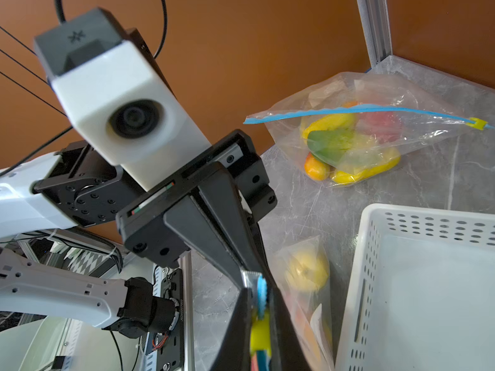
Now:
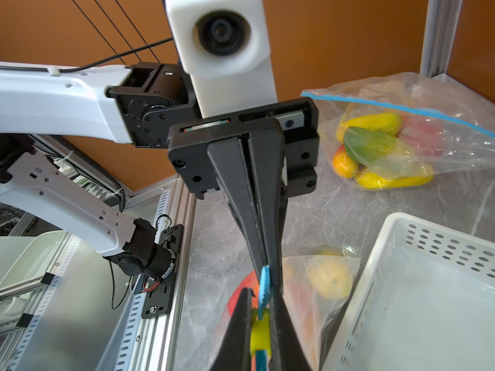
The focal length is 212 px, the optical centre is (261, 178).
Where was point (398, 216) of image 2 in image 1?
[373, 207]
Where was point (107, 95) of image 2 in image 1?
moved
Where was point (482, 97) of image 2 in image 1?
[429, 68]
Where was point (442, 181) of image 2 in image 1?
[411, 158]
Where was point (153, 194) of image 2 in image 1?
hidden
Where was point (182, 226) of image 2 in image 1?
[180, 270]
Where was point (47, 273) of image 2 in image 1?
[57, 357]
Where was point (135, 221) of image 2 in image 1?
[127, 283]
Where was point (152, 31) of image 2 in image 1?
hidden
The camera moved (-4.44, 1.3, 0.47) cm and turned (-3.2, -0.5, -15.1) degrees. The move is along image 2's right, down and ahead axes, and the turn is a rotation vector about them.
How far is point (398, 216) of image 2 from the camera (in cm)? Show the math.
Same point in image 1: (373, 207)
Lens distortion: small
With the camera's turn undone = (373, 207) rotated by (3.2, 0.5, 15.1) degrees = (364, 223)
Shift in x = 364 - 398 = -34 px
Pixels from centre = 364 - 261 = 103 px
Depth = (focal length × move right - pixels from centre × move ahead) / shift = (212 × (-4.44) - 103 × 0.47) / (-34) = (-941.28 - 48.41) / (-34) = -989.69 / (-34) = 29.1 cm
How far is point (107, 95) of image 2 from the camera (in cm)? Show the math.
Same point in image 1: it moved, so can't triangulate
Depth ≈ 19.2 cm
